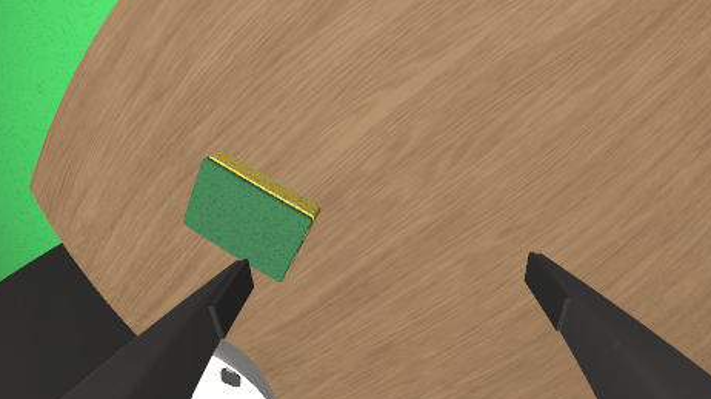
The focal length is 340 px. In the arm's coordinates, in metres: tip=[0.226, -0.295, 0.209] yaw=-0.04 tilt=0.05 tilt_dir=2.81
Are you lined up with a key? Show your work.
Key: pixel (230, 378)
Going straight down, the gripper lands at: (395, 177)
Error right in the image ≈ -0.173 m
Error up in the image ≈ -0.205 m
Image right, in the arm's axes = (cos(yaw), sin(yaw)) = (cos(-0.04), sin(-0.04)) = (0.999, -0.040)
Image up, in the arm's axes = (-sin(yaw), cos(yaw)) = (0.040, 0.999)
Move = error right × image right + error up × image up = -0.173 × (0.999, -0.040) + (-0.205) × (0.040, 0.999) = (-0.181, -0.198) m
Target = tip + move = (0.226, -0.295) + (-0.181, -0.198) = (0.045, -0.493) m
Distance to move = √((-0.181)² + (-0.198)²) = 0.268 m
Lined up (within 0.02 m)? 0.268 ≥ 0.02, so no
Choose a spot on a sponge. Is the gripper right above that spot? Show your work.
Sponge: pixel (250, 214)
Going straight down, the gripper lands at: (395, 177)
Error right in the image ≈ -0.096 m
Error up in the image ≈ -0.016 m
Image right, in the arm's axes = (cos(yaw), sin(yaw)) = (cos(-0.04), sin(-0.04)) = (0.999, -0.040)
Image up, in the arm's axes = (-sin(yaw), cos(yaw)) = (0.040, 0.999)
Move = error right × image right + error up × image up = -0.096 × (0.999, -0.040) + (-0.016) × (0.040, 0.999) = (-0.097, -0.012) m
Target = tip + move = (0.226, -0.295) + (-0.097, -0.012) = (0.129, -0.307) m
Distance to move = √((-0.097)² + (-0.012)²) = 0.098 m
Lined up (within 0.02 m)? 0.098 ≥ 0.02, so no
